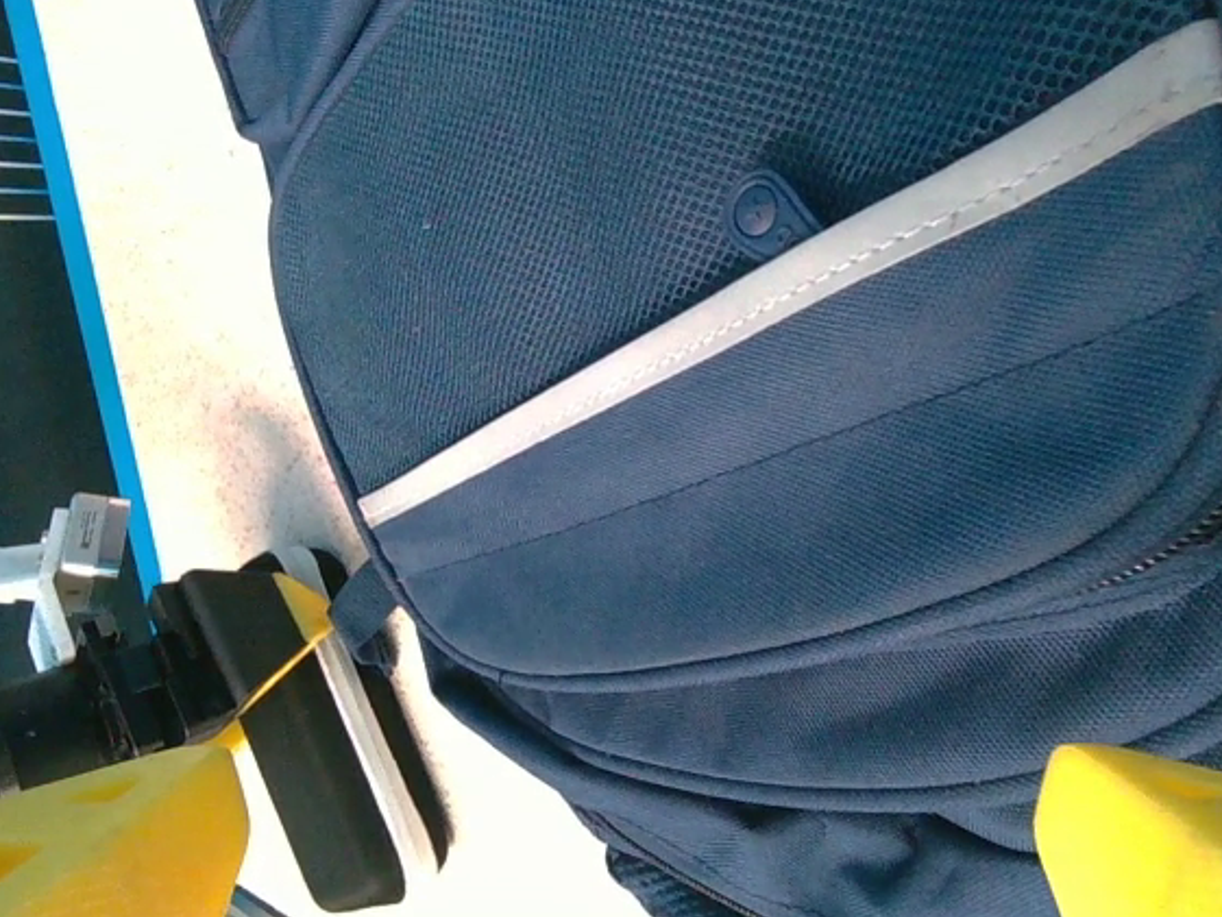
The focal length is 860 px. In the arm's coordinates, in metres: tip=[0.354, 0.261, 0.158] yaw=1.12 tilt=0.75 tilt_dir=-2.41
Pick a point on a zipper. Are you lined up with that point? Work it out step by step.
Zipper: at (1212, 528)
Going straight down, the gripper lands at: (896, 618)
Error right in the image: about 0.041 m
Error up in the image: about 0.021 m
Image right, in the arm's axes = (cos(yaw), sin(yaw)) = (cos(1.12), sin(1.12)) = (0.436, 0.900)
Image up, in the arm's axes = (-sin(yaw), cos(yaw)) = (-0.900, 0.436)
Move = error right * image right + error up * image up = 0.041 * (0.436, 0.900) + 0.021 * (-0.900, 0.436) = (-0.001, 0.046) m
Goal = tip + move = (0.354, 0.261) + (-0.001, 0.046) = (0.353, 0.307) m
Distance to move = sqrt((-0.001)^2 + 0.046^2) = 0.046 m
Lined up (within 0.02 m)? 0.046 >= 0.02, so no
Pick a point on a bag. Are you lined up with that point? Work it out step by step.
Bag: at (800, 327)
Going straight down, the gripper lands at: (896, 618)
Error right in the image: about -0.020 m
Error up in the image: about 0.047 m
Image right, in the arm's axes = (cos(yaw), sin(yaw)) = (cos(1.12), sin(1.12)) = (0.436, 0.900)
Image up, in the arm's axes = (-sin(yaw), cos(yaw)) = (-0.900, 0.436)
Move = error right * image right + error up * image up = -0.020 * (0.436, 0.900) + 0.047 * (-0.900, 0.436) = (-0.051, 0.002) m
Goal = tip + move = (0.354, 0.261) + (-0.051, 0.002) = (0.303, 0.263) m
Distance to move = sqrt((-0.051)^2 + 0.002^2) = 0.051 m
Lined up (within 0.02 m)? 0.051 >= 0.02, so no
